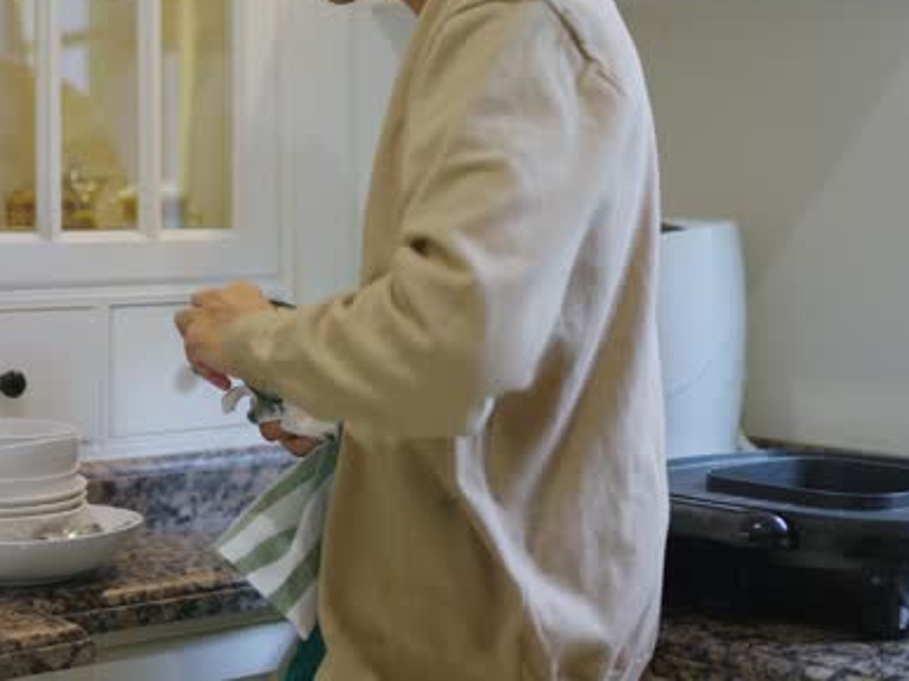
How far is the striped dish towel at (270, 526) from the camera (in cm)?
125.4
